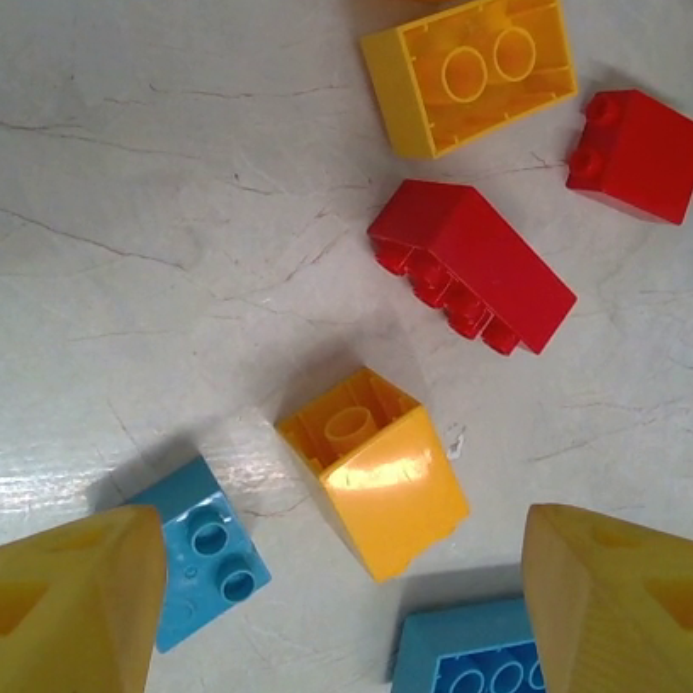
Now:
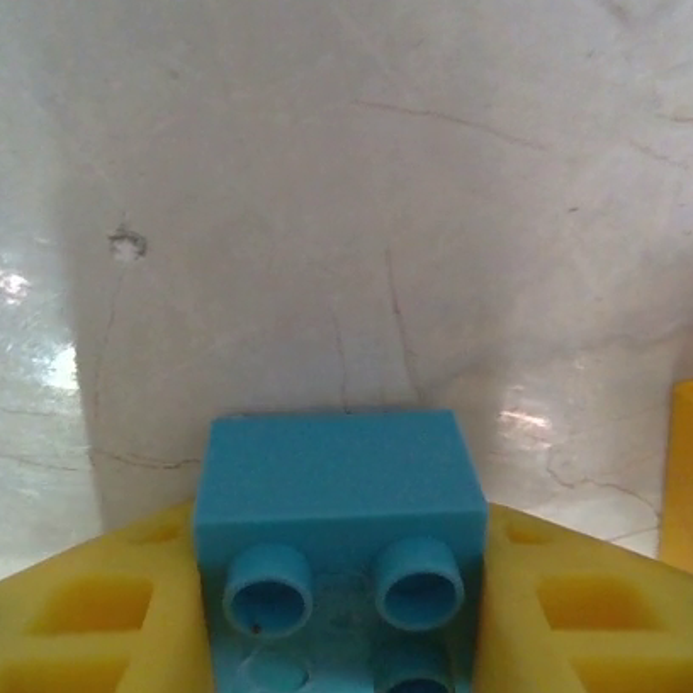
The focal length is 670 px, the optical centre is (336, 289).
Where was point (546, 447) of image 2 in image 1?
[233, 470]
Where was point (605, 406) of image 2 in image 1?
[254, 439]
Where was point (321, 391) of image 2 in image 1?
[99, 482]
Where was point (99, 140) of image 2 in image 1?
out of view
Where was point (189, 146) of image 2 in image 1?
out of view
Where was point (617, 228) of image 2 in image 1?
[220, 354]
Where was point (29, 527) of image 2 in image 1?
out of view
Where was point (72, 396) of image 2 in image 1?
out of view
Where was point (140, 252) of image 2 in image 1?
out of view
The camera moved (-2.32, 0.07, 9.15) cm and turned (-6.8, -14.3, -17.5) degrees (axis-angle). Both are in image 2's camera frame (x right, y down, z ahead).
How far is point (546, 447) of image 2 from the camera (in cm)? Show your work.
In image 1: (233, 470)
Lens distortion: small
Corrected for the turn = (233, 470) rotated by (6.8, 14.3, 17.5) degrees = (363, 373)
Parallax in x = 363 - 546 = -183 px
Pixels from centre = 363 - 336 = 27 px
Depth = (focal length × move right - pixels from centre × move ahead) / parallax = (670 × (-2.32) - 27 × 9.15) / (-183) = (-1554.4 - 247.05) / (-183) = -1801.45 / (-183) = 9.8 cm
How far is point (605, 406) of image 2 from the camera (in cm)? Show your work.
In image 1: (254, 439)
Lens distortion: small
Corrected for the turn = (254, 439) rotated by (6.8, 14.3, 17.5) degrees = (391, 352)
Parallax in x = 391 - 605 = -214 px
Pixels from centre = 391 - 336 = 55 px
Depth = (focal length × move right - pixels from centre × move ahead) / parallax = (670 × (-2.32) - 55 × 9.15) / (-214) = (-1554.4 - 503.25) / (-214) = -2057.65 / (-214) = 9.6 cm
